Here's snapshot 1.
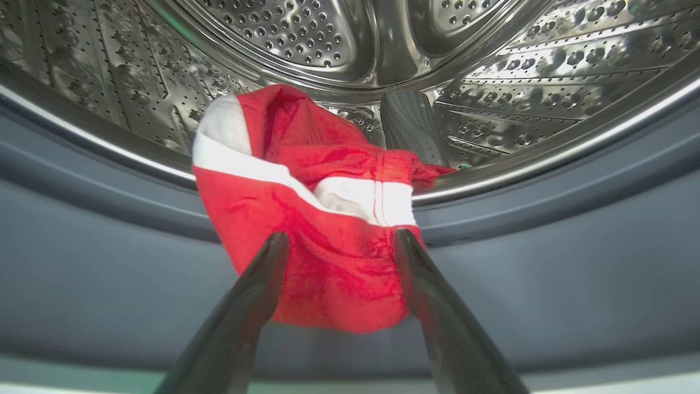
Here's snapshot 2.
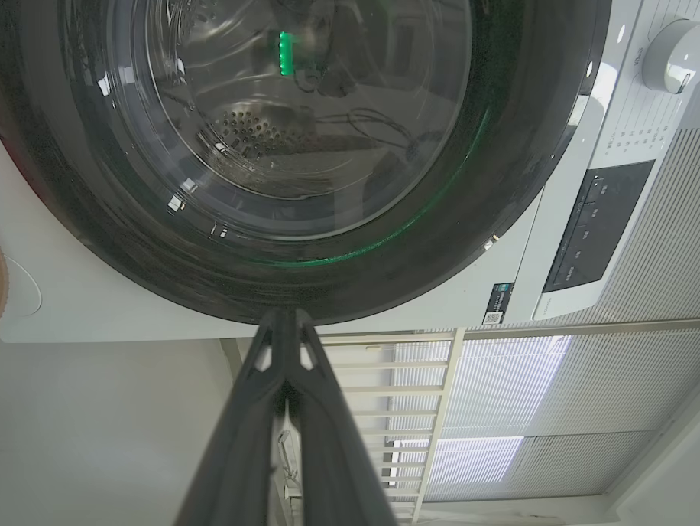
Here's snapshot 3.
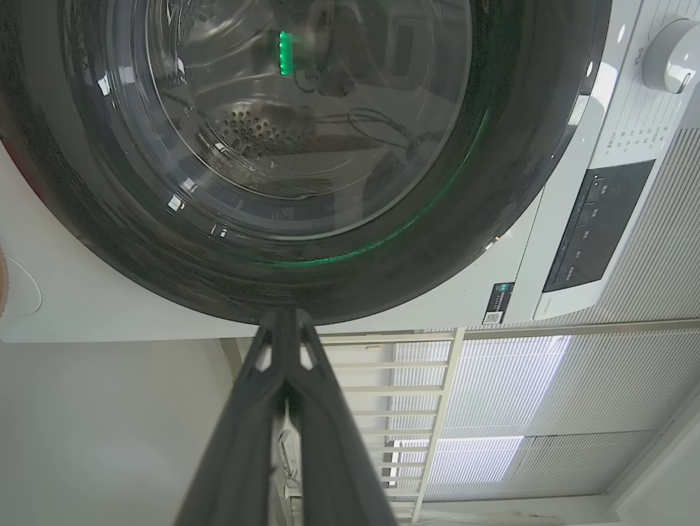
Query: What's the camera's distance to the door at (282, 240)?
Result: 0.371 m
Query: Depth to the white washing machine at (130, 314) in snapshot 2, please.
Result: 0.424 m
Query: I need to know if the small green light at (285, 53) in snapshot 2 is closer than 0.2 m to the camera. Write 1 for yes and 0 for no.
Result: 0
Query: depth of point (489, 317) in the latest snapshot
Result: 0.479 m
